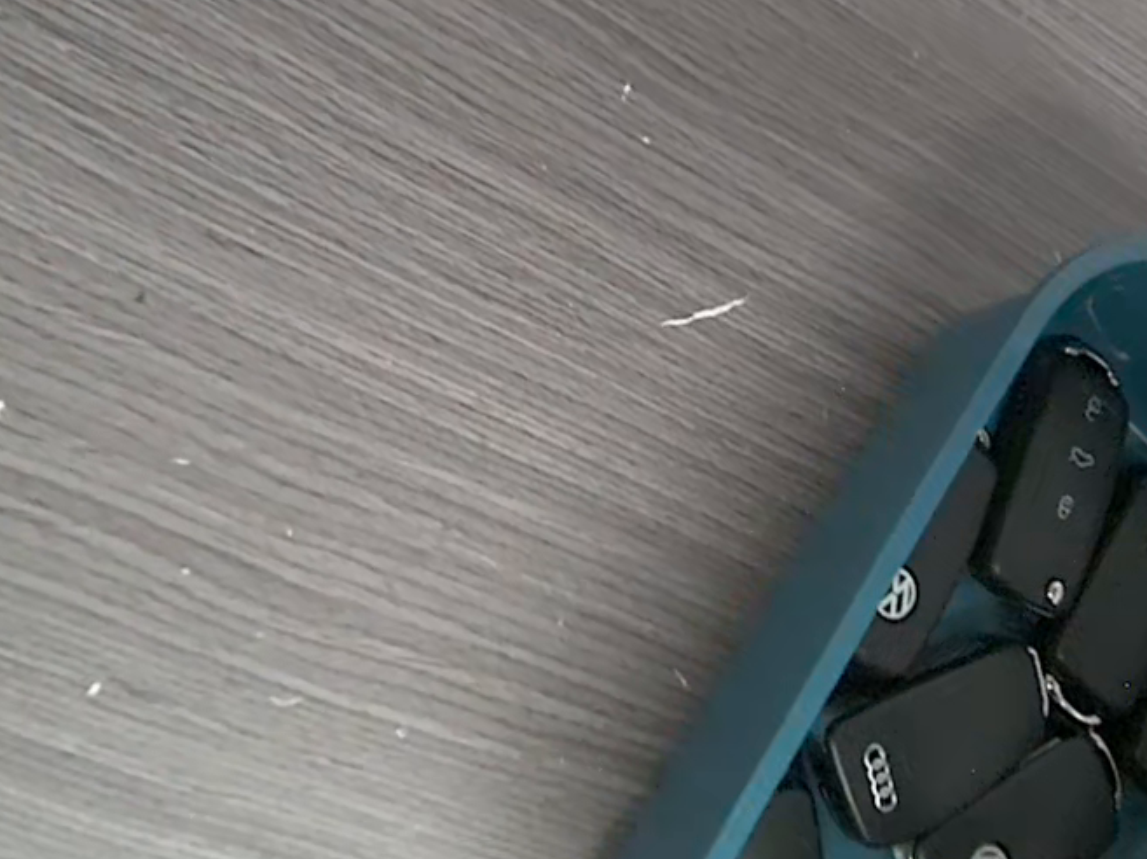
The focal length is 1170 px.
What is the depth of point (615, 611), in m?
0.289
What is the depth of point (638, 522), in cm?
29.3
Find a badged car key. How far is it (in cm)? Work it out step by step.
Position in the image: (933, 739)
Edges: (915, 683), (969, 802)
Apparent size = √((969 - 915)² + (802 - 683)²) = 131 px
Actual size ≈ 3.2 cm
Distance from the camera = focal length × actual size / apparent size = 1170 × 3.2 / 131 = 28.6 cm
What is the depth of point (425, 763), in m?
0.269
